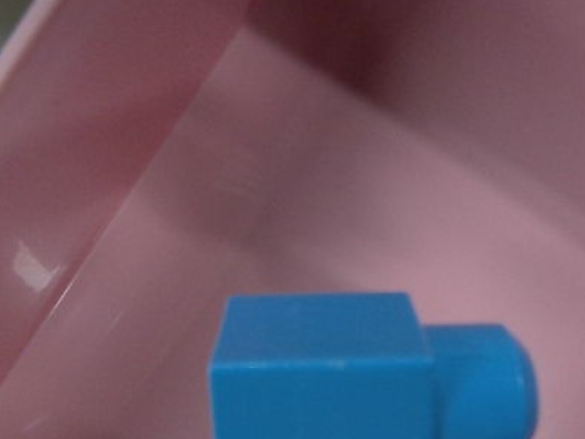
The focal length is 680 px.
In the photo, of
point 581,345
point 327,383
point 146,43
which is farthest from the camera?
point 581,345

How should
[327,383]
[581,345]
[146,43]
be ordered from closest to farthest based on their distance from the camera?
1. [327,383]
2. [146,43]
3. [581,345]

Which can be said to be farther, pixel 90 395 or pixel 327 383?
pixel 90 395

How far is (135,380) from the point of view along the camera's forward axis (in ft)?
0.802

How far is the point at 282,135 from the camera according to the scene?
23.7cm

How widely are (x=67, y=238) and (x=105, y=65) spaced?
6.9cm

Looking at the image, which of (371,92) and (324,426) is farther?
(371,92)

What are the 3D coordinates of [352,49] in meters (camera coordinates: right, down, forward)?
(0.020, -0.058, 0.234)

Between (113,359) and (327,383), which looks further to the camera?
(113,359)

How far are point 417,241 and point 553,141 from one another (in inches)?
2.24

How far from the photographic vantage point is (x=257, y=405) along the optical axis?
113 mm

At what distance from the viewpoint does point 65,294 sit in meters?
0.246

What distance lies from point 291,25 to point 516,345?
0.144m

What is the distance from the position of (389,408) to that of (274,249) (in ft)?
0.427

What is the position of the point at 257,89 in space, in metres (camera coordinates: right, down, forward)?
(-0.012, -0.045, 0.237)

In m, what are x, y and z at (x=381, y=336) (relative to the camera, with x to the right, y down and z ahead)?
(0.016, 0.021, 0.120)

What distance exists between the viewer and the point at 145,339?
244mm

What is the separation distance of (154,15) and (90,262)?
0.329 ft

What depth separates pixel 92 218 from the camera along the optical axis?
22.8 centimetres

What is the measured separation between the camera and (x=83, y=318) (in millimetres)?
246

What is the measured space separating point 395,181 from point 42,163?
0.114 meters

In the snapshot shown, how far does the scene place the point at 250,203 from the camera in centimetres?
23.9

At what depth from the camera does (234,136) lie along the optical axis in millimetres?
239
